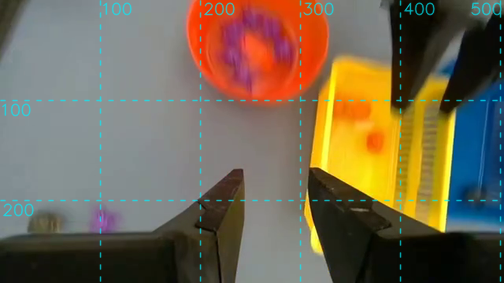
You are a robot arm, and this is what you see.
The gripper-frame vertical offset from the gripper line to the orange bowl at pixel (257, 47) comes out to two inches up.
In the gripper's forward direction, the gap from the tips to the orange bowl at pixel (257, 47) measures seven inches.
